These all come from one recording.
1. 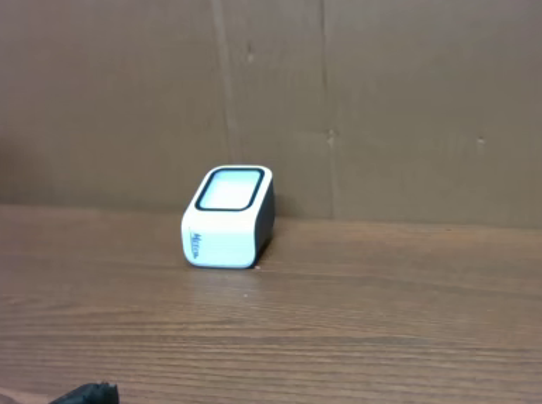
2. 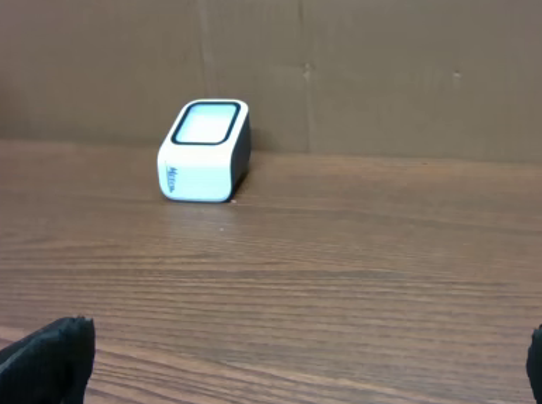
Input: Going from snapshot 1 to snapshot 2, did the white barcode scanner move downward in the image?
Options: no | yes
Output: no
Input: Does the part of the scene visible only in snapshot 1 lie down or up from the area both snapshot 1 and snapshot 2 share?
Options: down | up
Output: up
